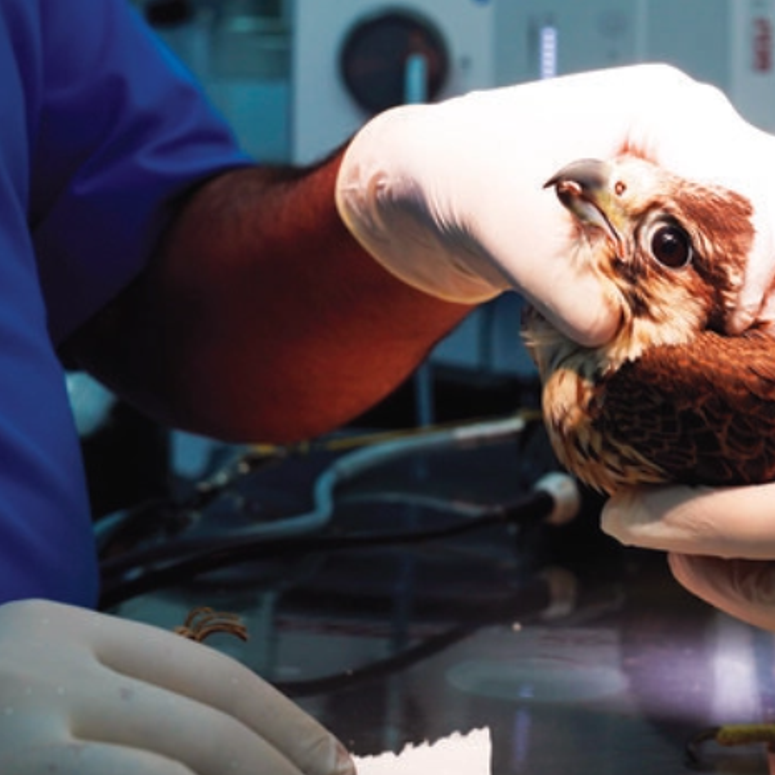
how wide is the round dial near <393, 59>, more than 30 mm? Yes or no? Yes
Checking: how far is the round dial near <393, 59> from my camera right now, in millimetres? Around 1183 mm.
